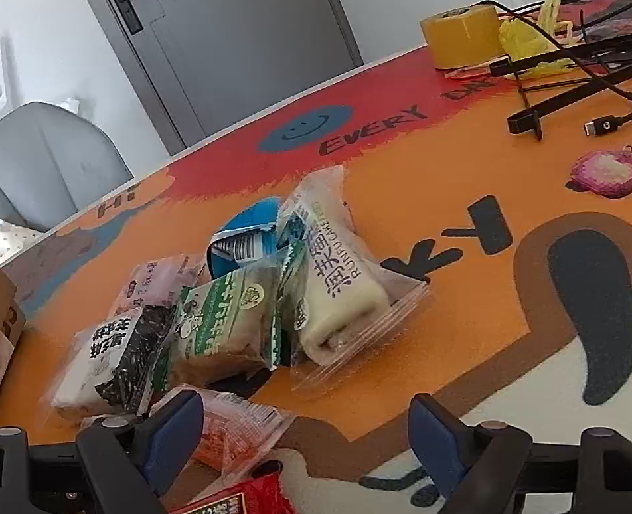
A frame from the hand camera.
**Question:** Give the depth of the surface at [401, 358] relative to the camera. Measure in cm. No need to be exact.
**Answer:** 19 centimeters.

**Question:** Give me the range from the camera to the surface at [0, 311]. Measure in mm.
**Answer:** 298 millimeters.

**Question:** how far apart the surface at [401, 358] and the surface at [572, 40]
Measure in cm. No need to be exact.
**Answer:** 35 centimeters.

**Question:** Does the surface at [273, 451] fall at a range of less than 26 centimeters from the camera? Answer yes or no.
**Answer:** Yes.

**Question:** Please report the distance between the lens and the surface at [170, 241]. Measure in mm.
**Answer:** 363 millimeters.

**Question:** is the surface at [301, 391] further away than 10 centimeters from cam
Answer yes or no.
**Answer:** Yes.

